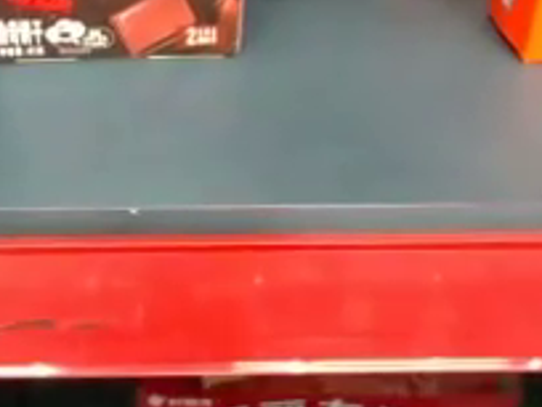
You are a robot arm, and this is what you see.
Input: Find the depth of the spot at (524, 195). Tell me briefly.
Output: About 26.4cm from the camera.
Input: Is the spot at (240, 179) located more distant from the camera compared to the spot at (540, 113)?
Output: Nope.
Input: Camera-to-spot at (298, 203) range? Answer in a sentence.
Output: I'd estimate 25.3cm.
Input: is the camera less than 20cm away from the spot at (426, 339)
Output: Nope.
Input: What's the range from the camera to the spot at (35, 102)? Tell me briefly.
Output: Maybe 28.9cm.
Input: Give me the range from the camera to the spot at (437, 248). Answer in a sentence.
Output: The spot at (437, 248) sits about 25.4cm away.
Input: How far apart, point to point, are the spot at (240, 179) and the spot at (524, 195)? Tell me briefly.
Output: Roughly 8.3cm in a straight line.
